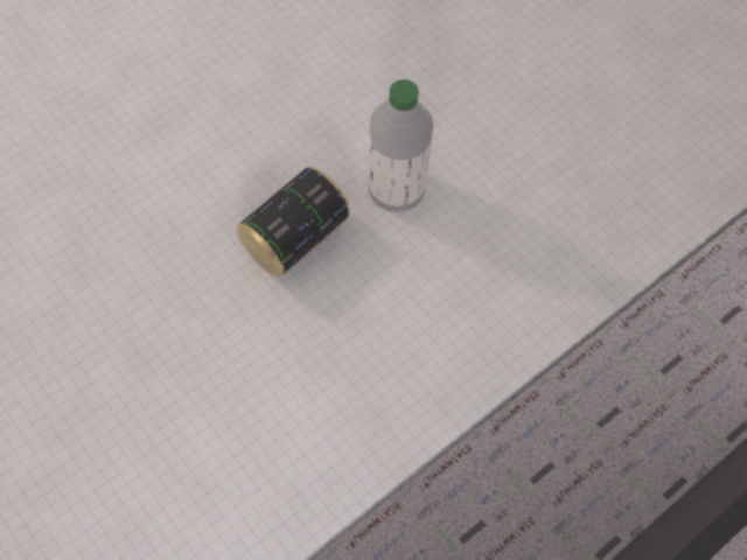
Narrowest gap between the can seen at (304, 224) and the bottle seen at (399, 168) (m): 0.042 m
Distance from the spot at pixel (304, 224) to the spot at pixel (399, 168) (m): 0.120 m
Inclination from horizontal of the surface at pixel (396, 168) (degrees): 90 deg
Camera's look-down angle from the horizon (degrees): 64 deg
